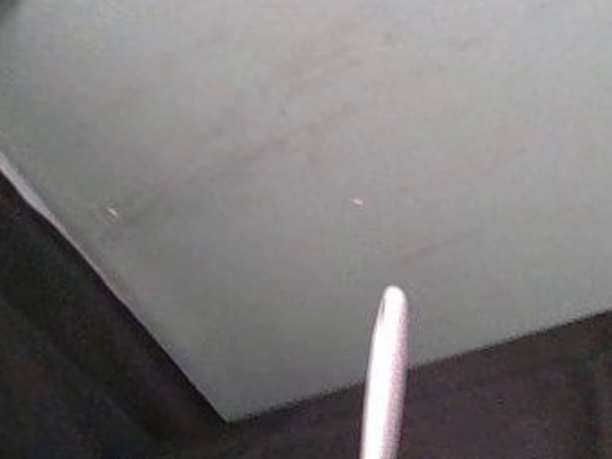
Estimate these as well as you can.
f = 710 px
Question: I'd like the distance from the camera to point (250, 430).
Answer: 22.8 in or so.

Question: Seen from the camera, which is farther off, point (385, 15) or point (593, 356)?
Answer: Point (385, 15) lies farther out.

Question: Checking: how far is point (421, 118) from my camera right now?
Answer: Roughly 29.5 in.

Question: distance from camera to point (8, 210)?
Answer: 37.5 in, roughly.

Question: In this photo, does point (152, 338) lie less than 24 in from the point the shot was taken from? (Y/N)
Answer: N

Question: How long would a straight line from point (250, 430) to point (593, 356) be?
Answer: Around 11.2 in, point to point.

Question: Find out if point (264, 290) is farther than 20 in from the camera
(Y/N)
Answer: Y

